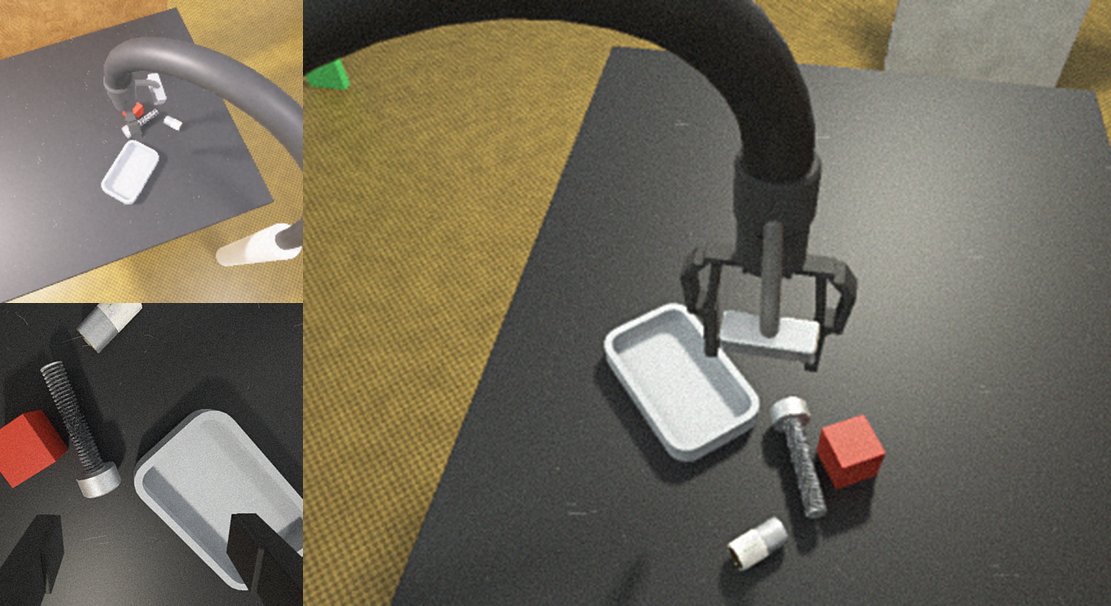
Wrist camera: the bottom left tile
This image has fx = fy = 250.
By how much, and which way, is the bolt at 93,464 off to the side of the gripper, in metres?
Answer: 0.036 metres left
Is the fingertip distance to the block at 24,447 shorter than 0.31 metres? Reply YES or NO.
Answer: YES
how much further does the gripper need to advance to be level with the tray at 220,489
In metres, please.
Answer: 0.127 metres
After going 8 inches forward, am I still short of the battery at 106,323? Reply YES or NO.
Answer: NO
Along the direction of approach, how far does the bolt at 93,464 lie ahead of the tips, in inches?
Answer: 4.3 inches
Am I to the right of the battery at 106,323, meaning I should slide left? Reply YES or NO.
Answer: YES
